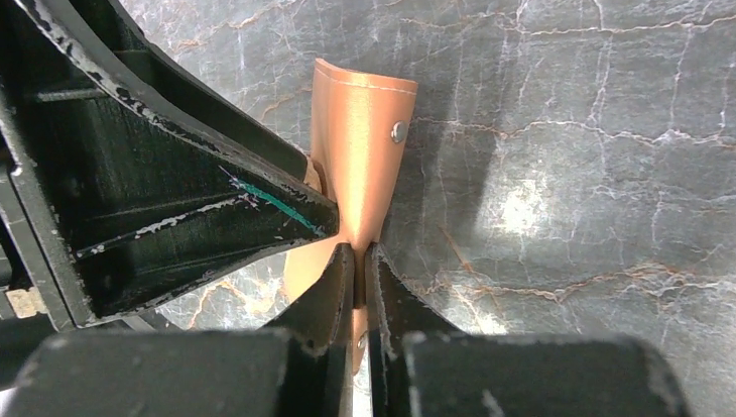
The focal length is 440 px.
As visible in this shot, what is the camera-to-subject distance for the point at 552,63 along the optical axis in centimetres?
14.2

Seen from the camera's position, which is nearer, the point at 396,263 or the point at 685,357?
the point at 685,357

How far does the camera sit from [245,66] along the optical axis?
246mm

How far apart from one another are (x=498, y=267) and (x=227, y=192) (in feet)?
0.315

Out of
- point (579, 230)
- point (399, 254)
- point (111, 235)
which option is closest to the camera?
point (111, 235)

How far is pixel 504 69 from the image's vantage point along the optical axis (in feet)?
0.499

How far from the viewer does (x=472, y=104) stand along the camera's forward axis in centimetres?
16.0

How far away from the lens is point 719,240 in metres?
0.117

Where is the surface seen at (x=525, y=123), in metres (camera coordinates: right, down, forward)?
(0.054, -0.029, 0.148)

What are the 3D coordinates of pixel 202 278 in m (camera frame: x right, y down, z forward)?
(-0.051, 0.021, 0.133)

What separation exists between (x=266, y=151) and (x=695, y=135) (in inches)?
5.57

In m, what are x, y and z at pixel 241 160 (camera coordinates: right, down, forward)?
(-0.037, -0.014, 0.128)

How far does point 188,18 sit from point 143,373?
0.304m

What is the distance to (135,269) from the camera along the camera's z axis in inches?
5.13

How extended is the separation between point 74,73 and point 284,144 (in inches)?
3.34

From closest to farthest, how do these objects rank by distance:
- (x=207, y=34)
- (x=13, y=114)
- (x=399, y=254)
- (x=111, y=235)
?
(x=13, y=114) → (x=111, y=235) → (x=399, y=254) → (x=207, y=34)

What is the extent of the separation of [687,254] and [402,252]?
3.79 inches

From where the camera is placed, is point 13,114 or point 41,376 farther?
point 13,114

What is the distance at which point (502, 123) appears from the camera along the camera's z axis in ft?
0.503

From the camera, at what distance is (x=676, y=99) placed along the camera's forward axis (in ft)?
0.400

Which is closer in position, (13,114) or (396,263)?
(13,114)

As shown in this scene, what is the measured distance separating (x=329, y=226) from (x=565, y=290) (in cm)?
8.1

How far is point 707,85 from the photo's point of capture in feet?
0.385
